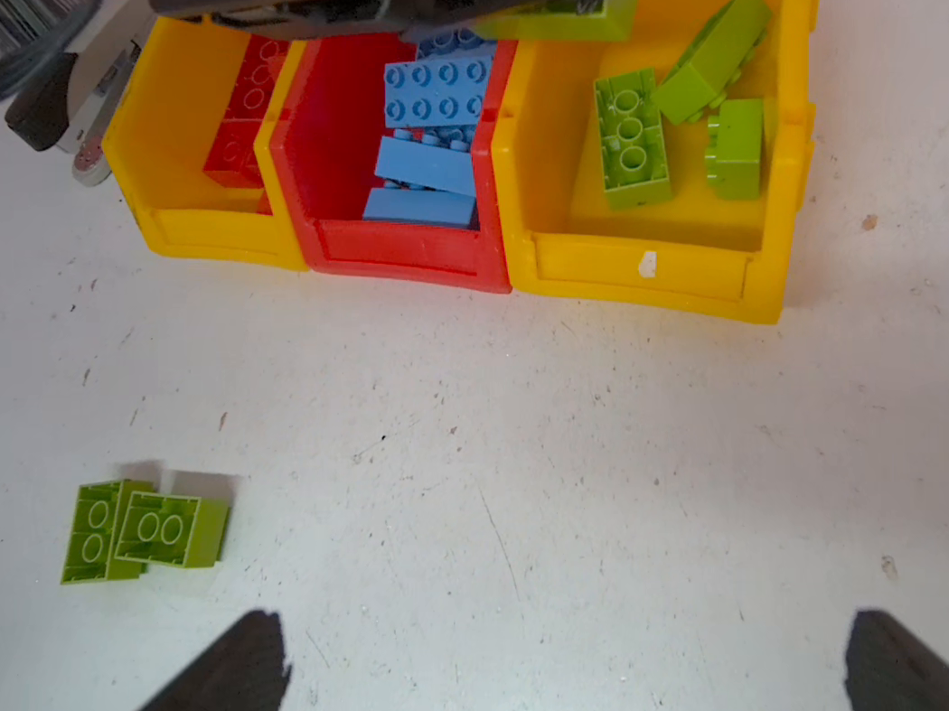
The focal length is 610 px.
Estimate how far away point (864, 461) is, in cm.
24.7
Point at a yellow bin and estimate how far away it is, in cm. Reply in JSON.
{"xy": [697, 253], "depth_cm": 24.8}
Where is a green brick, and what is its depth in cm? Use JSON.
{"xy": [691, 91], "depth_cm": 27.8}
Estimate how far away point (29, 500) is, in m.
0.38
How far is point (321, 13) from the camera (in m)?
0.15
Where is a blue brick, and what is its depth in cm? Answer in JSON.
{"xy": [432, 167], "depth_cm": 30.3}
